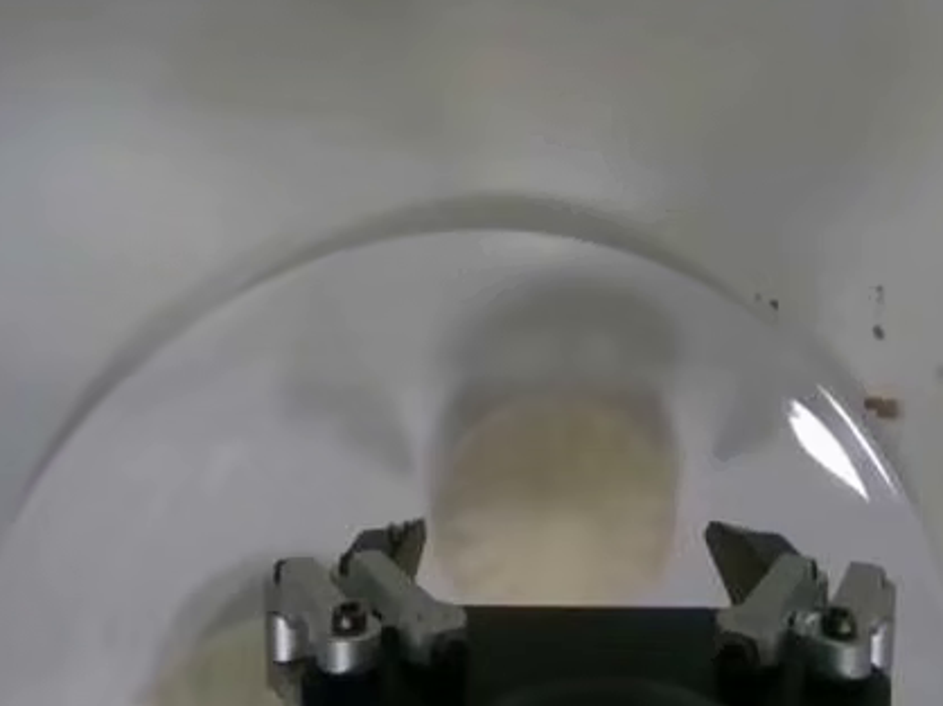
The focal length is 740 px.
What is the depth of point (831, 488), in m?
0.263
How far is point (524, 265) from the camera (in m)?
0.262
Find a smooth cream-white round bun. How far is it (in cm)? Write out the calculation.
Position in the image: (553, 524)
Edges: (436, 500), (673, 500)
Apparent span = 673 - 436 = 237 px
Actual span: about 8.4 cm
Depth = focal length * actual span / apparent span = 740 * 8.4 / 237 = 26.2 cm
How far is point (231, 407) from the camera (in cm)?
24.7
